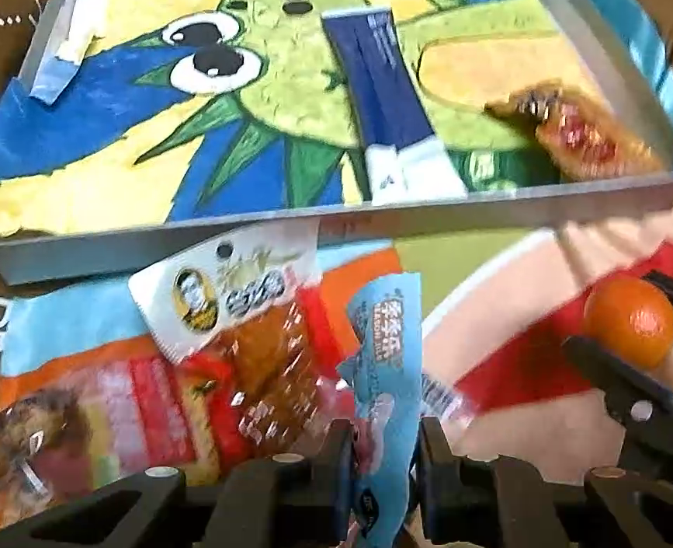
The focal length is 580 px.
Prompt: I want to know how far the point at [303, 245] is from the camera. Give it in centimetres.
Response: ~24.7cm

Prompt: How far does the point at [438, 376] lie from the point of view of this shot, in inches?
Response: ~9.9in

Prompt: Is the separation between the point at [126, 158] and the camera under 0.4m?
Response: yes

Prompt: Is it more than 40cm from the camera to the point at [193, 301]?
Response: no

